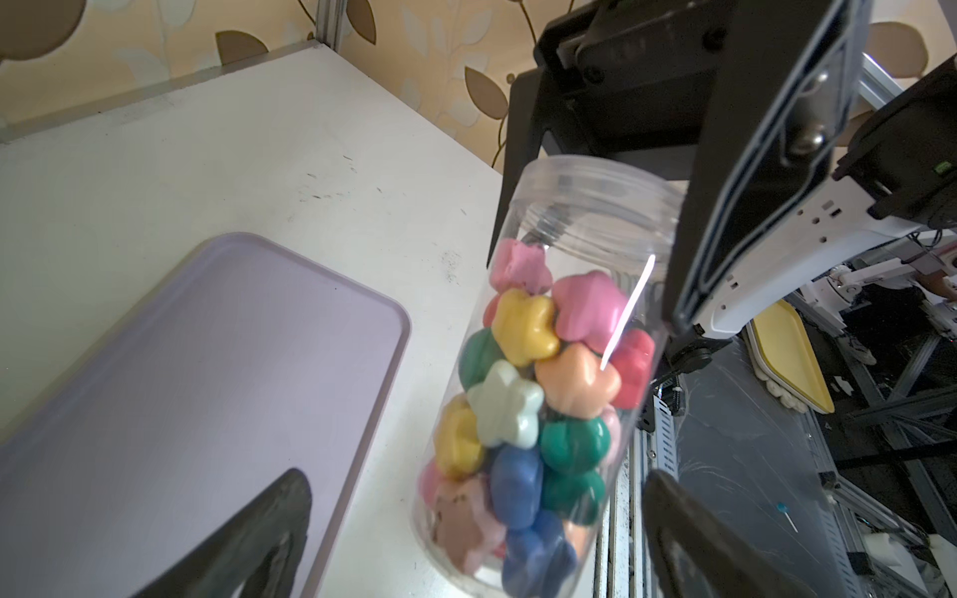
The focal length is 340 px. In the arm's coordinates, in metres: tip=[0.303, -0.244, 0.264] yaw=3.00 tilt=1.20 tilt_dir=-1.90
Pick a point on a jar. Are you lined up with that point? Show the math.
Jar: pixel (559, 354)
Spot straight below the gripper: (347, 554)
Gap right in the image ≈ 0.019 m
Gap up in the image ≈ 0.033 m
Image right, in the arm's axes = (cos(yaw), sin(yaw)) = (cos(3.00), sin(3.00)) = (-0.990, 0.141)
Image up, in the arm's axes = (-sin(yaw), cos(yaw)) = (-0.141, -0.990)
Move = gap right × image right + gap up × image up = 0.019 × (-0.990, 0.141) + 0.033 × (-0.141, -0.990) = (-0.023, -0.030) m
New position = tip + move = (0.303, -0.244) + (-0.023, -0.030) = (0.280, -0.274) m
Length of the move = √((-0.023)² + (-0.030)²) = 0.038 m
Lined up (within 0.02 m)? 0.038 ≥ 0.02, so no
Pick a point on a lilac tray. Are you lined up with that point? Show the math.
Lilac tray: pixel (237, 384)
Spot straight below the gripper: (347, 554)
Gap right in the image ≈ -0.121 m
Gap up in the image ≈ 0.110 m
Image right, in the arm's axes = (cos(yaw), sin(yaw)) = (cos(3.00), sin(3.00)) = (-0.990, 0.141)
Image up, in the arm's axes = (-sin(yaw), cos(yaw)) = (-0.141, -0.990)
Move = gap right × image right + gap up × image up = -0.121 × (-0.990, 0.141) + 0.110 × (-0.141, -0.990) = (0.104, -0.126) m
New position = tip + move = (0.303, -0.244) + (0.104, -0.126) = (0.407, -0.370) m
Length of the move = √(0.104² + (-0.126)²) = 0.163 m
Lined up (within 0.02 m)? 0.163 ≥ 0.02, so no
